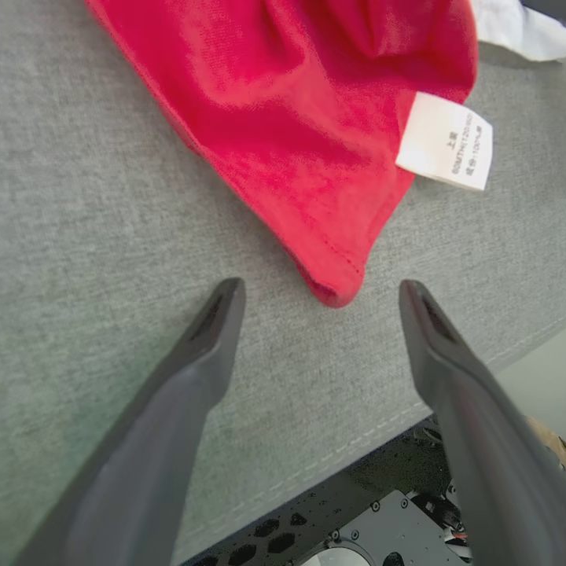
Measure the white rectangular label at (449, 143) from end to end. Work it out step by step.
Real size ≈ 2.7 cm
Opposite edges: (438, 181), (461, 105)
Size in the image = √((461 - 438)² + (181 - 105)²) = 79 px
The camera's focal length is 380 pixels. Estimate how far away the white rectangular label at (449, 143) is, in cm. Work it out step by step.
Distance from the camera = focal length · real size / size in the image = 380 · 2.7 / 79 = 13.0 cm
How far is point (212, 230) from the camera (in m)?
0.105
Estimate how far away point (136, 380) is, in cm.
9.5
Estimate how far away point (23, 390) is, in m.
0.083
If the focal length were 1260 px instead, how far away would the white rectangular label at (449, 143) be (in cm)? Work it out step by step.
Distance from the camera = focal length · real size / size in the image = 1260 · 2.7 / 79 = 43.1 cm
